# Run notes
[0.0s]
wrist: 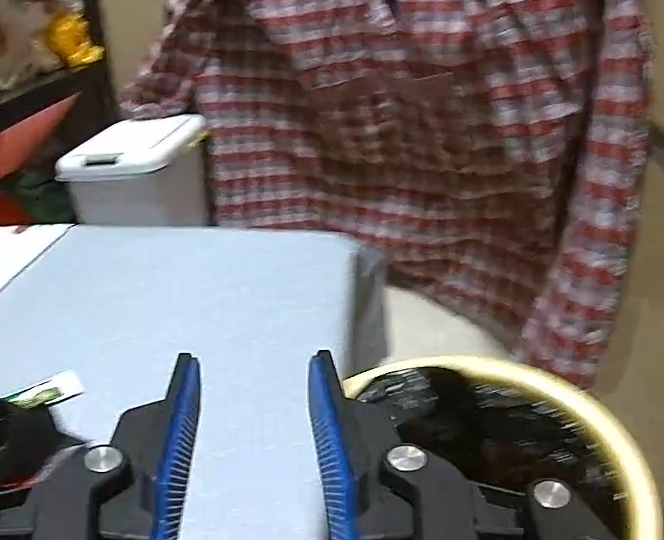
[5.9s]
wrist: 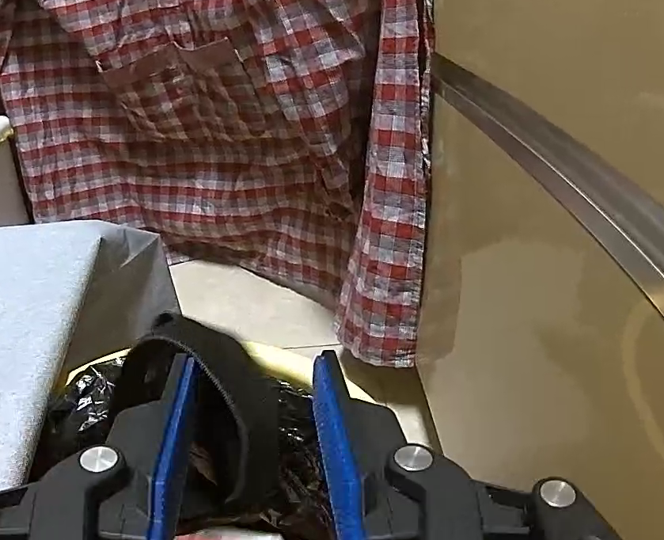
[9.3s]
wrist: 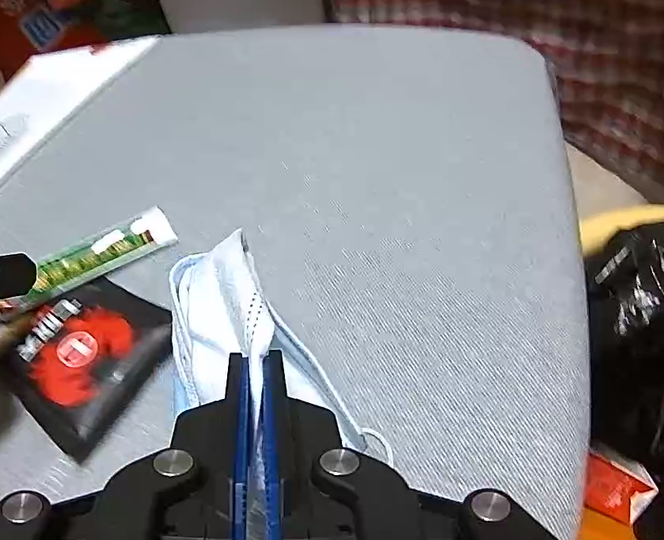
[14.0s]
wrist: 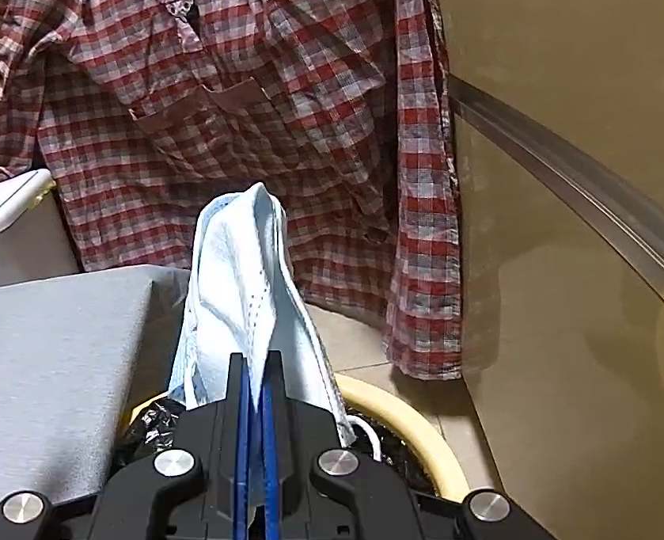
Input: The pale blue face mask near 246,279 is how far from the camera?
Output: 13.2 cm.
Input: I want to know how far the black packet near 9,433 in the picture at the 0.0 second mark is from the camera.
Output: 22.7 cm.
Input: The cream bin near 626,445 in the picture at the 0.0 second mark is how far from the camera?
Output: 30.0 cm.
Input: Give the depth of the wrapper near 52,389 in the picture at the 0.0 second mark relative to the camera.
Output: 31.8 cm.
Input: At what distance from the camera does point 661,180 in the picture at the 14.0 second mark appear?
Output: 18.2 cm.
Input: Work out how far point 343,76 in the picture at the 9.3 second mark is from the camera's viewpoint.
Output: 31.7 cm.
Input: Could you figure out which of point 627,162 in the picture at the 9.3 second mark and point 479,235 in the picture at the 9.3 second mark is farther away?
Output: Point 627,162 in the picture at the 9.3 second mark.
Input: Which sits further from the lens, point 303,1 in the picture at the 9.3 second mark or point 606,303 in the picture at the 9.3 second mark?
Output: Point 303,1 in the picture at the 9.3 second mark.
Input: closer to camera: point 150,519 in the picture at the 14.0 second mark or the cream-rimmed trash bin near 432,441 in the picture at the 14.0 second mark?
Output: Point 150,519 in the picture at the 14.0 second mark.
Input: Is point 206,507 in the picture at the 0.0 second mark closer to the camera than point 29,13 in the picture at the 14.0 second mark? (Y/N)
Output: Y.
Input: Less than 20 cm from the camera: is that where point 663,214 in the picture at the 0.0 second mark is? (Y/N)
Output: N.
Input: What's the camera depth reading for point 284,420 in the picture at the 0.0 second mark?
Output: 30.9 cm.
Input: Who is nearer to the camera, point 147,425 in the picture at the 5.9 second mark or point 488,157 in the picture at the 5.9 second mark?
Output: Point 147,425 in the picture at the 5.9 second mark.
